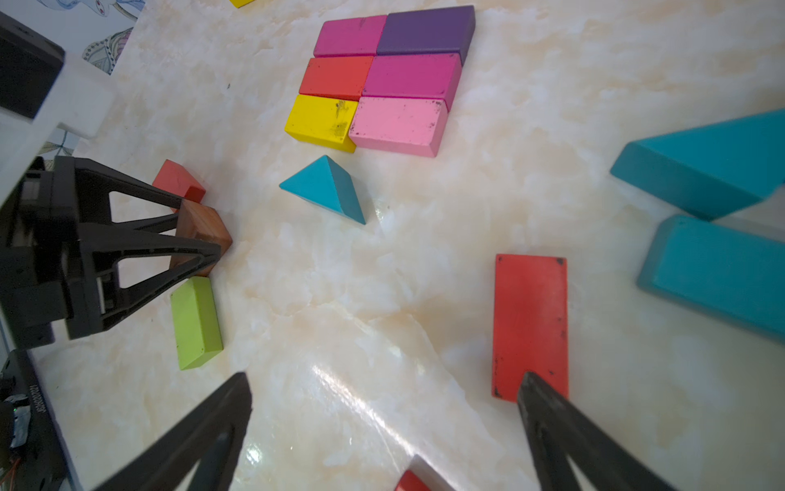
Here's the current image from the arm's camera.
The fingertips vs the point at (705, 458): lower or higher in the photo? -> Higher
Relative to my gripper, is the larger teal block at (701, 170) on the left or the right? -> Right
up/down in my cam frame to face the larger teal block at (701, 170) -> Up
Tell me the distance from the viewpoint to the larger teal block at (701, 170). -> 3.9 inches
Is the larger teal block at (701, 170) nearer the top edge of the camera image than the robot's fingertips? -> Yes
